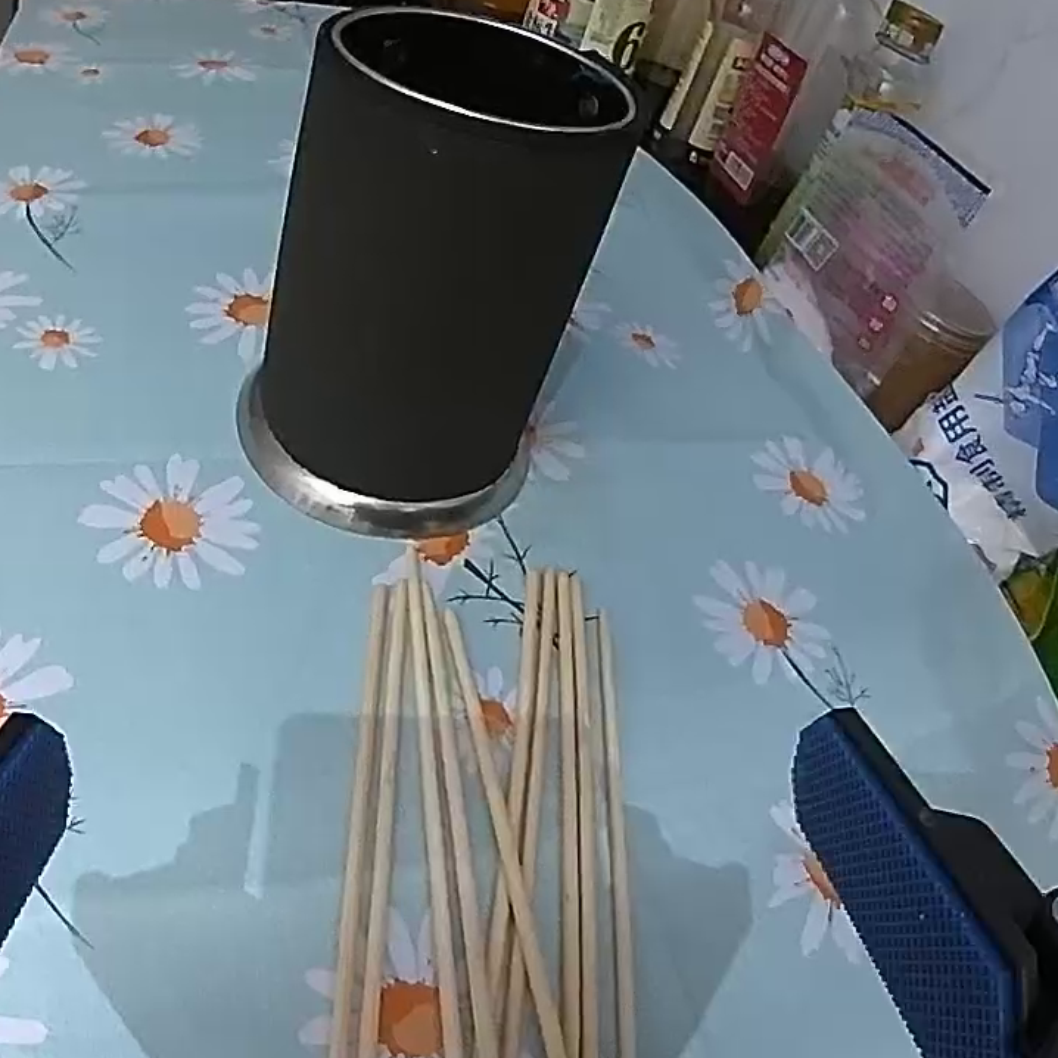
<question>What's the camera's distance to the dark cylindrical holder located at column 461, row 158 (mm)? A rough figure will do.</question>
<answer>236 mm</answer>
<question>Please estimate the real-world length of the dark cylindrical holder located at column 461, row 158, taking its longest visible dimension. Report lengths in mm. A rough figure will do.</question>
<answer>192 mm</answer>
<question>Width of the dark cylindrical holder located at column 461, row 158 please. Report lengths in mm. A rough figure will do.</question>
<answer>98 mm</answer>
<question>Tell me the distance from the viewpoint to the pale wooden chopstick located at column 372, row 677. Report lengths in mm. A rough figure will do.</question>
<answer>287 mm</answer>
